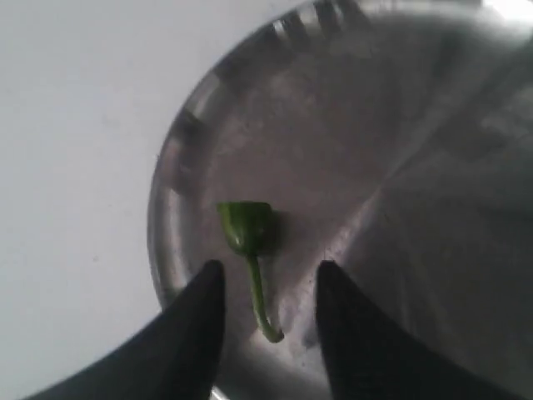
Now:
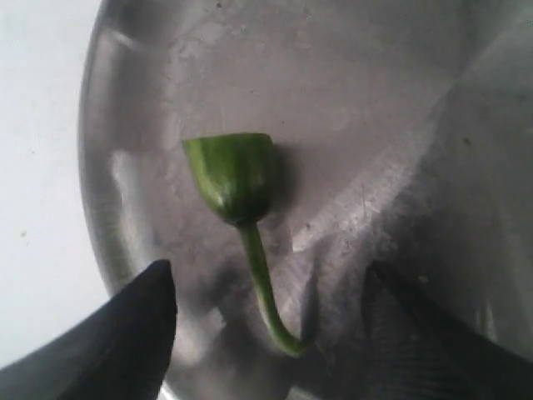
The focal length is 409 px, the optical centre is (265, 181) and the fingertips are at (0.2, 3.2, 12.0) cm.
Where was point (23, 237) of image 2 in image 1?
[95, 260]
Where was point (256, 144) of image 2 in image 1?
[261, 208]
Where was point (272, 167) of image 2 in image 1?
[269, 223]
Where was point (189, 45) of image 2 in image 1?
[224, 147]
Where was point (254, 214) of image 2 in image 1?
[257, 249]
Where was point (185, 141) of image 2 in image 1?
[218, 203]
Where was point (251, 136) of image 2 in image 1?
[259, 204]
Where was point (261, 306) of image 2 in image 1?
[255, 308]
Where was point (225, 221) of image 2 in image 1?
[238, 253]
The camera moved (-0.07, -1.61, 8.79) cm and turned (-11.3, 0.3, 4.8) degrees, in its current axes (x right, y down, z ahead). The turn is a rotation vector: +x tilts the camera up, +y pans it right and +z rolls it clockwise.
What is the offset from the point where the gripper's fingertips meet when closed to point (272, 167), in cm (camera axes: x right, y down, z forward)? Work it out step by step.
In image 1: (269, 223)
Lens distortion: small
Without the rotation = (269, 223) rotated by (11.3, -0.3, -4.8) degrees = (267, 142)
Shift in y = 142 − 167 = -25 px
Pixels from centre = 142 − 181 = -39 px
Depth = (focal length × move down − pixels from centre × move ahead) / shift = (409 × (-1.61) − (-39) × 8.79) / (-25) = (-658.49 − (-342.81)) / (-25) = -315.68 / (-25) = 12.6 cm
Right of the camera = (x − centre x) × depth / focal length = (272 − 265) × 12.6 / 409 = 0.2 cm
Down from the camera = (y − centre y) × depth / focal length = (167 − 181) × 12.6 / 409 = -0.4 cm
Offset = (right, down, depth) − fingertips = (0.2, -0.4, 12.6) − (0.2, 3.2, 12.0) = (0.0, -3.6, 0.6) cm
If I closed now, would that point be between the fingertips? no
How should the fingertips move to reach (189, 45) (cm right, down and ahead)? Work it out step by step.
In image 1: (224, 147)
Lens distortion: small
Without the rotation = (224, 147) rotated by (11.3, -0.3, -4.8) degrees = (214, 67)
Shift in x = 214 − 189 = 25 px
Pixels from centre = 214 − 265 = -51 px
Depth = (focal length × move right − pixels from centre × move ahead) / shift = (409 × (-0.07) − (-51) × 8.79) / 25 = (-28.63 − (-448.29)) / 25 = 419.66 / 25 = 16.8 cm
Right of the camera = (x − centre x) × depth / focal length = (189 − 265) × 16.8 / 409 = -3.1 cm
Down from the camera = (y − centre y) × depth / focal length = (45 − 181) × 16.8 / 409 = -5.6 cm
Offset = (right, down, depth) − fingertips = (-3.1, -5.6, 16.8) − (0.2, 3.2, 12.0) = (-3.3, -8.8, 4.8) cm
If I closed now, would that point be between the fingertips? no
